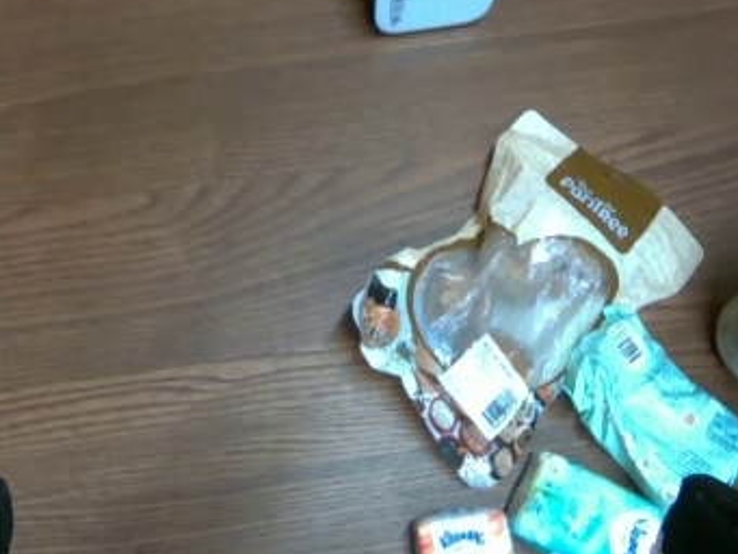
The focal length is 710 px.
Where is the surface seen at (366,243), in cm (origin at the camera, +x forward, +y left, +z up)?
(47.0, 0.2, 2.3)

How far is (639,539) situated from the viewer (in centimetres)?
40.3

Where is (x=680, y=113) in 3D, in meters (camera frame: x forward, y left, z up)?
(0.520, -0.226, 0.120)

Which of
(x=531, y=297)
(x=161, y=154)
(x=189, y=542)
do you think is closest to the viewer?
(x=189, y=542)

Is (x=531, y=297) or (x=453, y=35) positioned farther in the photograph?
(x=453, y=35)

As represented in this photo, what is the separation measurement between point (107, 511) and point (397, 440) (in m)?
0.176

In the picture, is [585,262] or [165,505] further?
[585,262]

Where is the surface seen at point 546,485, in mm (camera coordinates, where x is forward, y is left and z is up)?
(406, -99, -118)

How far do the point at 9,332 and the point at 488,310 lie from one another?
0.977 feet

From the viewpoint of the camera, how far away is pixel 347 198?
479 mm

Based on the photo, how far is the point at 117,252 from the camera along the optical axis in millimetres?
454

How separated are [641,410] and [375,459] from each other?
161 millimetres

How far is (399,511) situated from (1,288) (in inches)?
11.28

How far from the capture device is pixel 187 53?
50.3 cm

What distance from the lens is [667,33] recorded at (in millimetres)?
541

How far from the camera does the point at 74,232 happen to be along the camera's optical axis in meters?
0.455

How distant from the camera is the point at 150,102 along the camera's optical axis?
0.488 meters

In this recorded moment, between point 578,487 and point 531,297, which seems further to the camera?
point 531,297

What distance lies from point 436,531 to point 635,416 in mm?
137

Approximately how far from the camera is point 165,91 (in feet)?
1.614

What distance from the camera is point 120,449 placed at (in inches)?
16.43

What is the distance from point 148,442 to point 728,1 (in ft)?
1.765

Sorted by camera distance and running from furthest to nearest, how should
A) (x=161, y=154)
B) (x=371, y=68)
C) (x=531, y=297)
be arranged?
1. (x=371, y=68)
2. (x=161, y=154)
3. (x=531, y=297)
